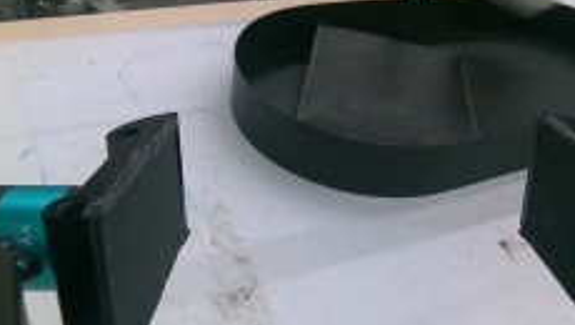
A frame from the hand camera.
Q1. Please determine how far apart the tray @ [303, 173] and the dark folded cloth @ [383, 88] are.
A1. 0.089 m

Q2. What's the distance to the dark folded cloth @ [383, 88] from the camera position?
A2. 0.314 m

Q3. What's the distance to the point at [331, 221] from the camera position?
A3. 0.239 m

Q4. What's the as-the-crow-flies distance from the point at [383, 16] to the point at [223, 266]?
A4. 0.229 m

